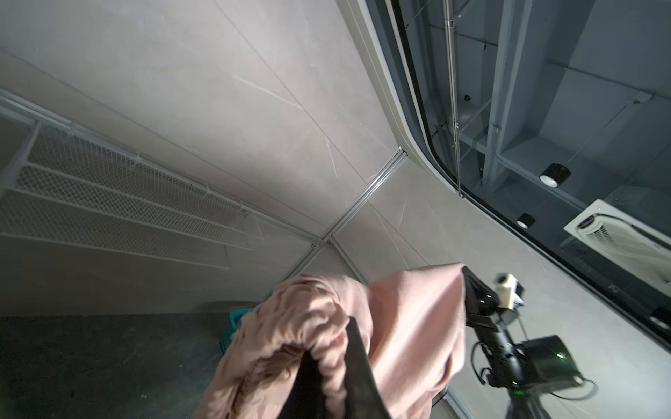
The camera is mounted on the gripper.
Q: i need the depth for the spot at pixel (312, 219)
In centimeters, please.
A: 90.6 cm
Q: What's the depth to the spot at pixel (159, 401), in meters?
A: 0.562 m
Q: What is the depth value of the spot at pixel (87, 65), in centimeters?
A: 35.9 cm
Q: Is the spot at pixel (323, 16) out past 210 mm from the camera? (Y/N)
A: Y
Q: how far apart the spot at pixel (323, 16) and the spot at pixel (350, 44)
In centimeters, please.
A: 9.5 cm
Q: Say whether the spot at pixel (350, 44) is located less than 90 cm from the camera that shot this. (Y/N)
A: Y
